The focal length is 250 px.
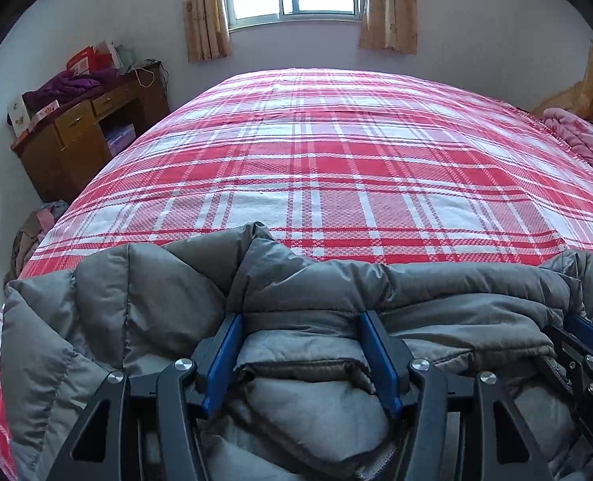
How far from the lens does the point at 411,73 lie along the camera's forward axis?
1.31m

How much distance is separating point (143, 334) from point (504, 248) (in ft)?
0.79

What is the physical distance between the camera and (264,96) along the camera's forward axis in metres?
0.45

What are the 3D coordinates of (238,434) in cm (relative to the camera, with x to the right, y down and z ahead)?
(-2.4, 7.9, 7.6)

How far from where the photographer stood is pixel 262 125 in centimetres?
31.1

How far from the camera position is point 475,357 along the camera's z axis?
0.08 metres

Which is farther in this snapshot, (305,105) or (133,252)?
(305,105)

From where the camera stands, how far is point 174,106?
5.299ft

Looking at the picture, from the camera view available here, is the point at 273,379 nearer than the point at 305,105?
Yes

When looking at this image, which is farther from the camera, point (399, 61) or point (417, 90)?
point (399, 61)

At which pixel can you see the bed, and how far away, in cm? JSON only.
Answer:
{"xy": [337, 158], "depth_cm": 23.1}

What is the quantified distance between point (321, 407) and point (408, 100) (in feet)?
1.79

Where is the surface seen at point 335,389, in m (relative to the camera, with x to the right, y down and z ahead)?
(0.015, 0.056, 0.081)

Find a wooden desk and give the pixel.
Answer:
[78, 134]

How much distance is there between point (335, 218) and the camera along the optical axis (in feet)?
0.55

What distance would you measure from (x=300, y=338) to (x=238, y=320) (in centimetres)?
2.7

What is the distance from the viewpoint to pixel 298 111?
0.35 meters

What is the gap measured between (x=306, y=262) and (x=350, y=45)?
1.80 meters

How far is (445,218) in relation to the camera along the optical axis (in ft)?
0.55
